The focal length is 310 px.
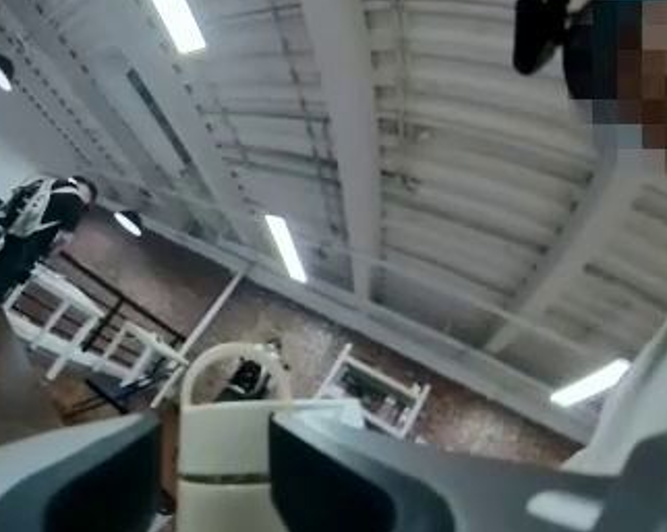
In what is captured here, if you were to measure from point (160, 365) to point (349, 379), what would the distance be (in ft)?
8.258

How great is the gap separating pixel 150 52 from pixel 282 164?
5.291 feet

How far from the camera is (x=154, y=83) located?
2.202 meters

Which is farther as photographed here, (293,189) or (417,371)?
(417,371)

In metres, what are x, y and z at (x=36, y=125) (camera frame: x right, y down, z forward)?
(-4.443, -2.367, 3.123)

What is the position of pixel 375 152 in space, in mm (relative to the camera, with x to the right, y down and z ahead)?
(339, -825, 2336)

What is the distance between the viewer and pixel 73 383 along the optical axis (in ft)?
6.358

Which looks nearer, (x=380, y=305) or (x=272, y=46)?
(x=272, y=46)

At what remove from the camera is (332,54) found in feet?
4.900

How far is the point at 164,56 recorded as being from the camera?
2.161 m

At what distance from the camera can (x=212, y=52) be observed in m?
2.050

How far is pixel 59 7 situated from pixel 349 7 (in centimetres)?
311.6

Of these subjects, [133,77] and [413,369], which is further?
[413,369]

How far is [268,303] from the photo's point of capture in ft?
14.655

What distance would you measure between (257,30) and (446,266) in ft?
8.387

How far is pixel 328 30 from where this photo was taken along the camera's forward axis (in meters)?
1.371

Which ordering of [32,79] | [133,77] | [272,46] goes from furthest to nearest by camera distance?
[32,79], [133,77], [272,46]

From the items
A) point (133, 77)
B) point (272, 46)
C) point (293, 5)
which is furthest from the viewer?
point (133, 77)

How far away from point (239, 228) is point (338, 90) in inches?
112.90

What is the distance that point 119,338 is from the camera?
2819 mm

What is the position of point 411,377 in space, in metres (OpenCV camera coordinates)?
(0.960, 1.295, 3.792)

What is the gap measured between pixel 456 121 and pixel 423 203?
0.811m

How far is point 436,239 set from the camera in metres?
2.917
